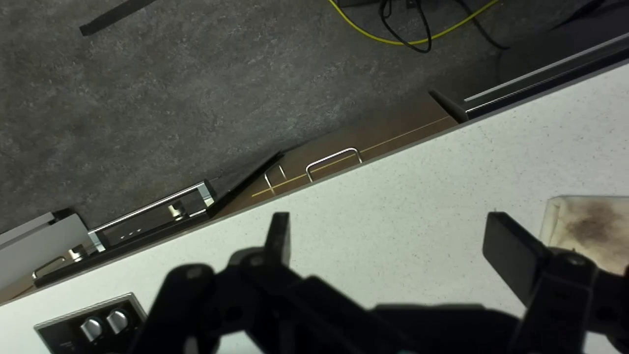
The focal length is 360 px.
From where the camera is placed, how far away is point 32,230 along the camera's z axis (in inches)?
74.15

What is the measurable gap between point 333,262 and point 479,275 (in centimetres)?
23.0

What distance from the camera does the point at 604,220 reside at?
18.99 inches

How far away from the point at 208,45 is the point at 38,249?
1.293m

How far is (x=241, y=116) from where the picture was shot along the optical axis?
5.138 ft

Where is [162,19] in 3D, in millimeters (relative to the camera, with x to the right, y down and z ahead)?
(-648, -669, 1522)

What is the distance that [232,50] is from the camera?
4.895 feet

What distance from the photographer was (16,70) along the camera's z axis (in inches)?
69.22

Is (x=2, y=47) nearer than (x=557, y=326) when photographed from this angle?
No

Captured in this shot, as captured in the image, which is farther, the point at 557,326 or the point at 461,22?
the point at 461,22

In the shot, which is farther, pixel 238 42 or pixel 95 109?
pixel 95 109

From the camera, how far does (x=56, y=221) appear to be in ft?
6.406

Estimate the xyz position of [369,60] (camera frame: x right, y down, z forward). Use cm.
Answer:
(20.4, -44.9, 138.0)

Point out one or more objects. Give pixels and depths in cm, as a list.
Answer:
- cloth (597, 228): 48.3 cm

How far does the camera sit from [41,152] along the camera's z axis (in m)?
1.874

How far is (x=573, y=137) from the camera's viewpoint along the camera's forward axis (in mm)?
475

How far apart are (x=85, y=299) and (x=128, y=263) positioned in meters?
0.162

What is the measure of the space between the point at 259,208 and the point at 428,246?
282mm
